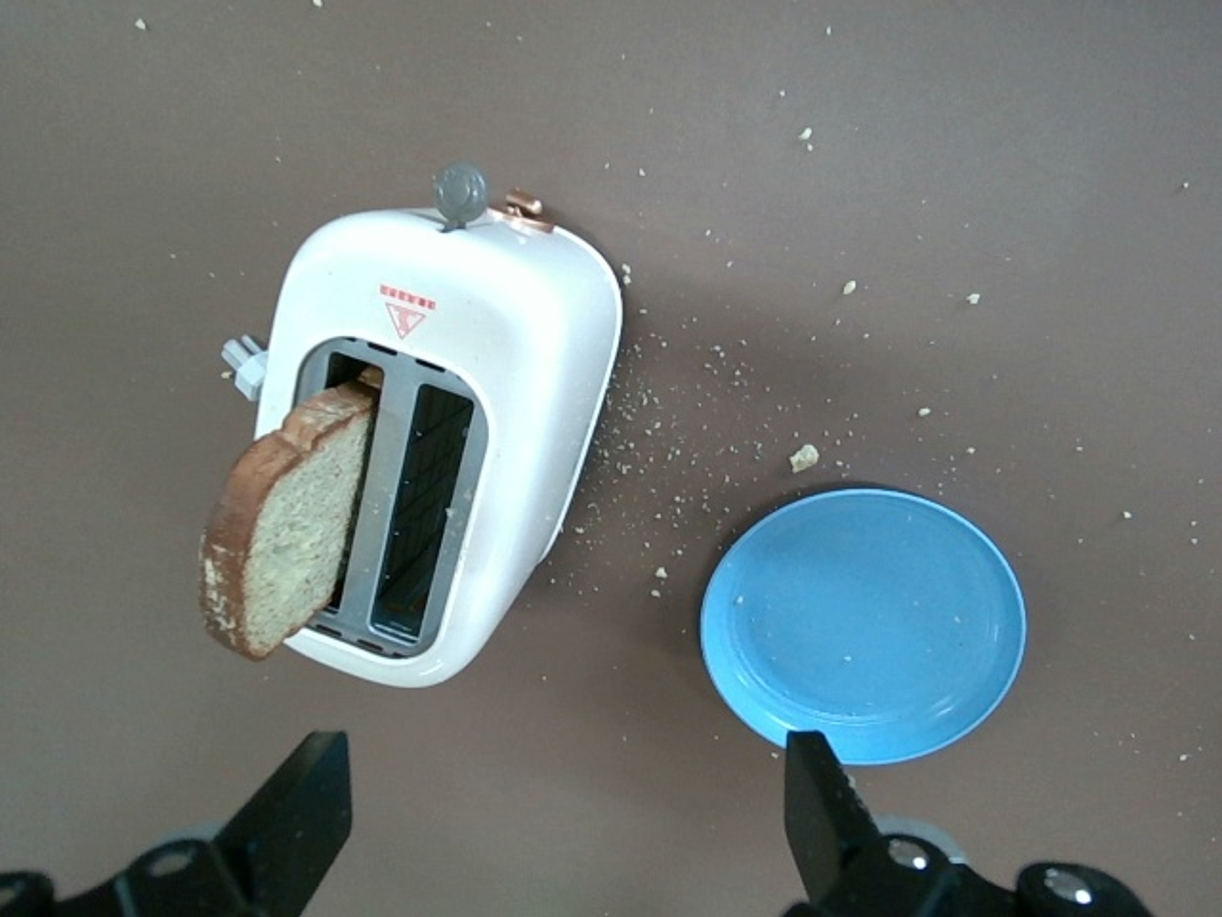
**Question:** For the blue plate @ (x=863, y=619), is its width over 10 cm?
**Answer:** yep

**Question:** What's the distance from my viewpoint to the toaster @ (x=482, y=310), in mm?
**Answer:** Around 297 mm.

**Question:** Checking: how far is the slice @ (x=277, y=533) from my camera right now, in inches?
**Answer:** 11.4 in.

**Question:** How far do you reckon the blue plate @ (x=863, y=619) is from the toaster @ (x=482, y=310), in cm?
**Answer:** My estimate is 33.1 cm.

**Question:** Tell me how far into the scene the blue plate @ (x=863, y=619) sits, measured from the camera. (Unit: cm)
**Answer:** 48.6 cm, roughly.

